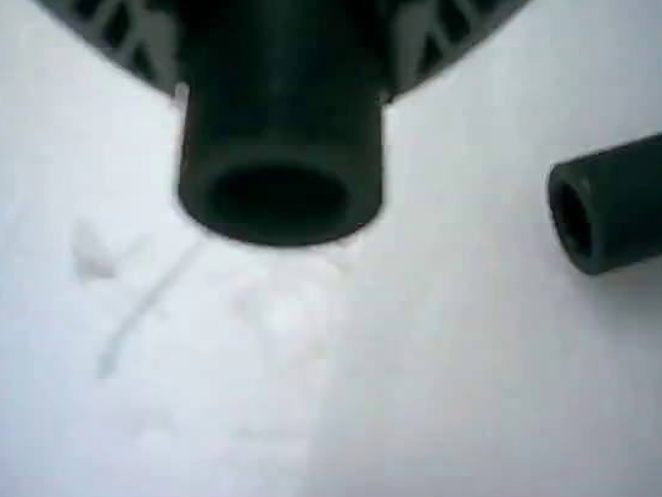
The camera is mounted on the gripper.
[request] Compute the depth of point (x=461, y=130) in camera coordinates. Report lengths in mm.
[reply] 191 millimeters
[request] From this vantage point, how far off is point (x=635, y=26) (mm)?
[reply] 174 millimeters
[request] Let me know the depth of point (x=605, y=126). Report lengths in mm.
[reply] 188 millimeters
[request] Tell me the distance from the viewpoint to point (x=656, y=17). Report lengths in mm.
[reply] 173 millimeters
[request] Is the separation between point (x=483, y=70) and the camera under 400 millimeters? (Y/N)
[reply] Y
